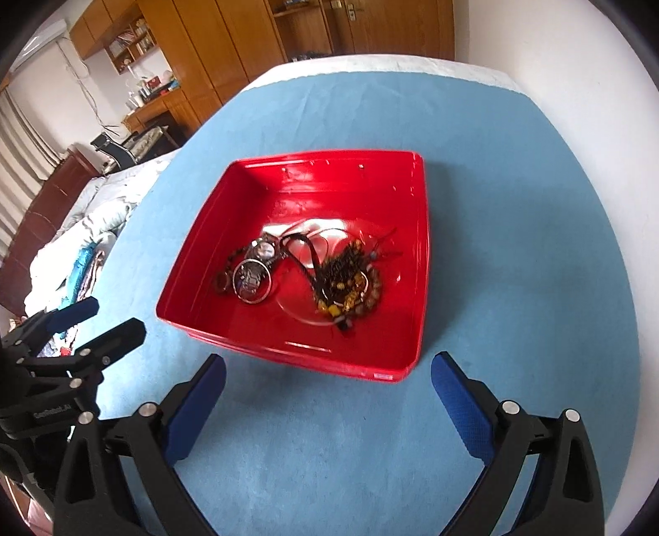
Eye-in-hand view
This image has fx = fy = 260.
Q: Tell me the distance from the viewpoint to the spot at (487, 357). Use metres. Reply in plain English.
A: The spot at (487, 357) has a depth from the camera of 0.196 metres.
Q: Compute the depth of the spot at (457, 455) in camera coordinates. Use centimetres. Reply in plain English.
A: Relative to the camera, the spot at (457, 455) sits at a depth of 15.6 centimetres.
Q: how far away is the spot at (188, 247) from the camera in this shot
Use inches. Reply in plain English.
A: Along the camera's viewing axis, the spot at (188, 247) is 10.1 inches out.
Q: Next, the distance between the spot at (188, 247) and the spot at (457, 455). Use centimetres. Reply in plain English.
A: Taking depth into account, the spot at (188, 247) and the spot at (457, 455) are 34.3 centimetres apart.
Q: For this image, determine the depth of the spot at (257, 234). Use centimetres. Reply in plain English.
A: The distance between the lens and the spot at (257, 234) is 32.1 centimetres.
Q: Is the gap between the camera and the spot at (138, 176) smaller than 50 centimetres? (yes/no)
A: No
